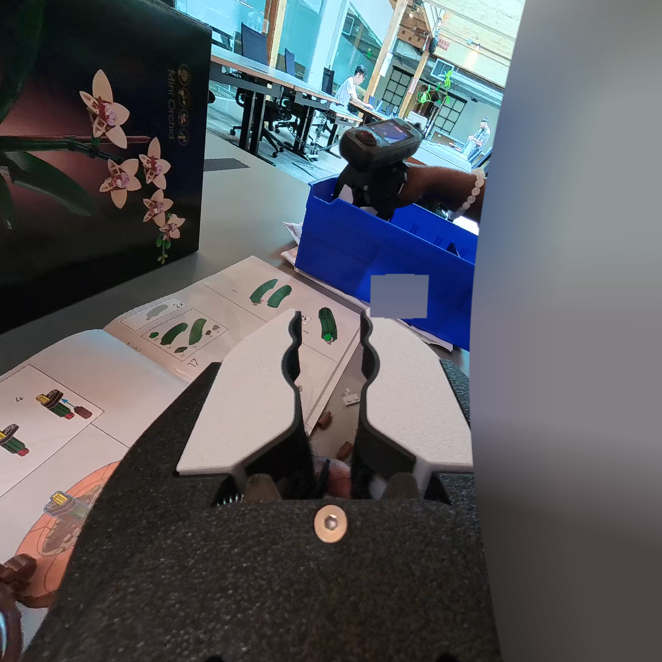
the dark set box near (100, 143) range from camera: 17.8 cm
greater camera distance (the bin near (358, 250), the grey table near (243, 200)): The grey table
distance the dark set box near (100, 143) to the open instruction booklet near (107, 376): 15.0 cm
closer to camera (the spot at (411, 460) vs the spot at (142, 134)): The spot at (411, 460)
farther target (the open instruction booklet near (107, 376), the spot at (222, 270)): The spot at (222, 270)
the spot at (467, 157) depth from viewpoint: 355.9 cm
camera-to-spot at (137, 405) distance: 17.8 cm
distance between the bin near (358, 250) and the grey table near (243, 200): 27.8 cm
